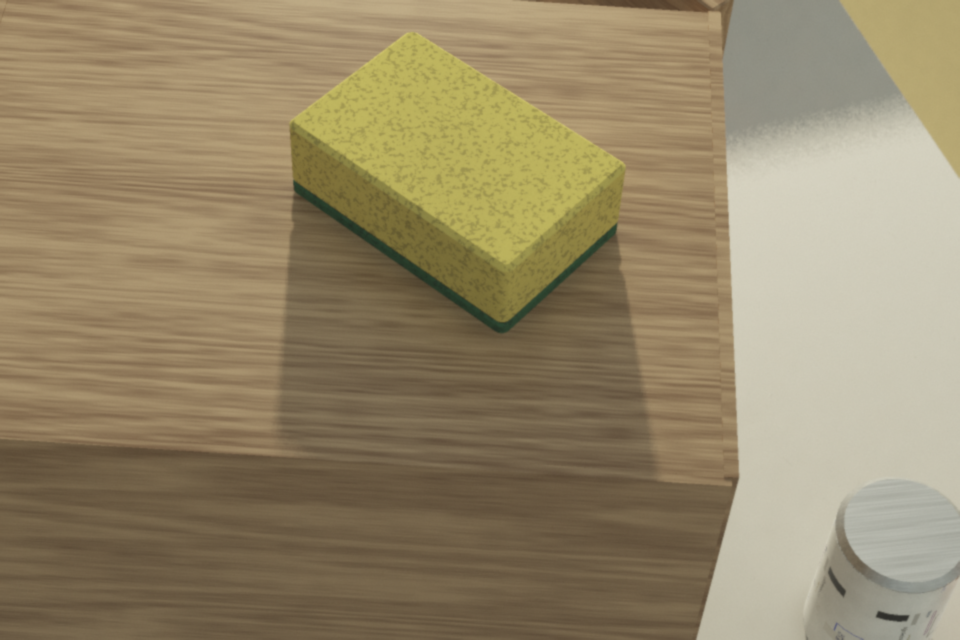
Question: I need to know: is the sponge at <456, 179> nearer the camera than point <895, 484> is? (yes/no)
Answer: Yes.

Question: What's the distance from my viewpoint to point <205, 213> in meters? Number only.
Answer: 0.728

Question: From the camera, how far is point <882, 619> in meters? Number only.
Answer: 1.008

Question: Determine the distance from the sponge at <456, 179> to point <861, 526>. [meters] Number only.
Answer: 0.414

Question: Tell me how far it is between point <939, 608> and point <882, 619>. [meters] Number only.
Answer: 0.033

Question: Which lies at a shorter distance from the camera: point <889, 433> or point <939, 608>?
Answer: point <939, 608>

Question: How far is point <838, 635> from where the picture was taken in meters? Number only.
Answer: 1.041

